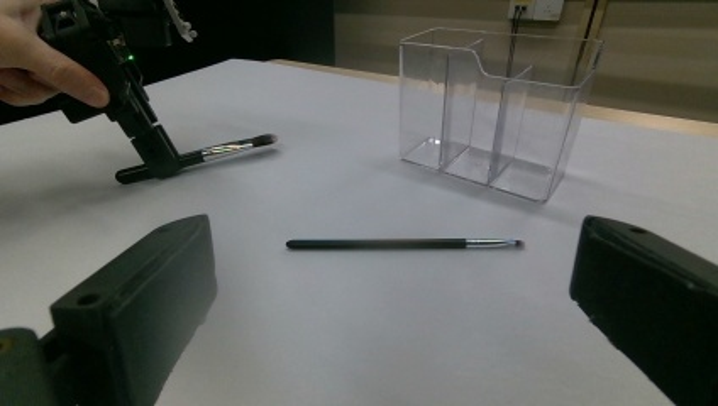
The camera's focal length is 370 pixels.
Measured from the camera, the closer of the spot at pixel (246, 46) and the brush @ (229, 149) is the brush @ (229, 149).
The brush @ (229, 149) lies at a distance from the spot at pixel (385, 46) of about 58.1 inches.
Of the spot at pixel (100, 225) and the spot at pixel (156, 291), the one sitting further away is the spot at pixel (100, 225).
